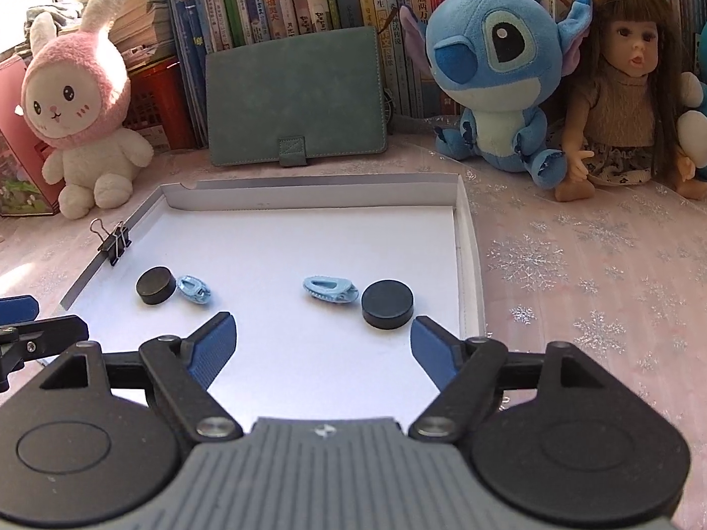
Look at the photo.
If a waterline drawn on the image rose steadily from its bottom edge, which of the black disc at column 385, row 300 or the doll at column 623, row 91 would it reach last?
the doll
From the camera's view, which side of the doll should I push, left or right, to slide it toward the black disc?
right
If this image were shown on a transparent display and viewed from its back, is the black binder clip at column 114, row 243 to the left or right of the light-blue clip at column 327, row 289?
right
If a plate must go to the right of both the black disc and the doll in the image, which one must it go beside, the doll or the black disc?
the doll
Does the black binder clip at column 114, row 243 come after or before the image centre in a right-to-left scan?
after
